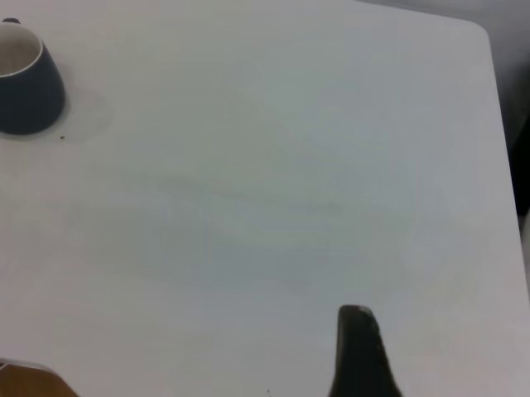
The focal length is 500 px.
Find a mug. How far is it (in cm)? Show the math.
Location: (29, 83)
Edge pixels: (33, 32), (33, 133)
Apparent size = 133 - 32 = 101 px
Real size ~ 10.4 cm
Distance from the camera = focal length * real size / apparent size = 500 * 10.4 / 101 = 51.5 cm
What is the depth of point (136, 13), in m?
0.65
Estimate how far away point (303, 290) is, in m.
0.49
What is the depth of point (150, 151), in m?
0.55
